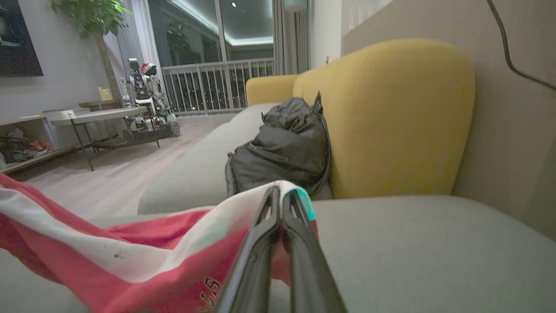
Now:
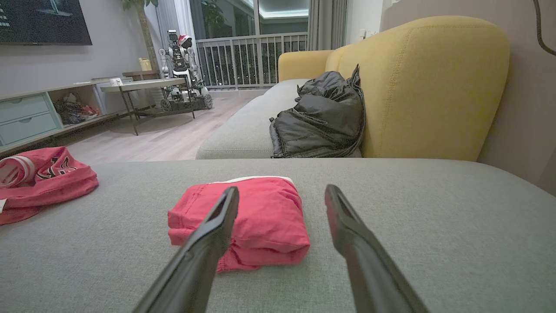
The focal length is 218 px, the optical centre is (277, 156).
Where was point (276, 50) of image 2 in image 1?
[244, 75]
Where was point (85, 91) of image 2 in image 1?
[34, 124]
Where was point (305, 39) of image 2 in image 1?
[271, 64]
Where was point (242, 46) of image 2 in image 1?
[210, 72]
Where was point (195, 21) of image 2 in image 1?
[160, 48]
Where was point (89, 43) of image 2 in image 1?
[40, 74]
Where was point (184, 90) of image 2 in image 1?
[148, 118]
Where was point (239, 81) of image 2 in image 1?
[209, 107]
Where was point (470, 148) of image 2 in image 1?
[442, 179]
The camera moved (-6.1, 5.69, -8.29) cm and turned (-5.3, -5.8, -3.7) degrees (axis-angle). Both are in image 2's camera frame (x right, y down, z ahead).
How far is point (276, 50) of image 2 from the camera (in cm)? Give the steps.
In image 1: (244, 75)
Lens distortion: small
Without the rotation = (244, 75) rotated by (5.3, 5.8, 3.7) degrees = (272, 51)
Parallax in x = 272 − 276 = -4 px, too small to triangulate
Depth by eye ≈ 359.6 cm
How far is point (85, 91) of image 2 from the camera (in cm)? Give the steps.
In image 1: (34, 124)
Lens distortion: too large to triangulate
Depth by eye ≈ 212.9 cm
